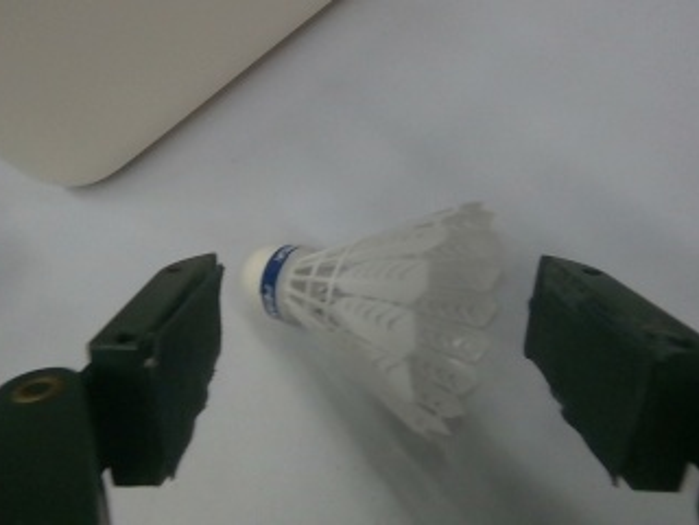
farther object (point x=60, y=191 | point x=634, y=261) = point x=60, y=191
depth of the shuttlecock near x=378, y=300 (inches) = 4.8
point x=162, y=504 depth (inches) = 6.0
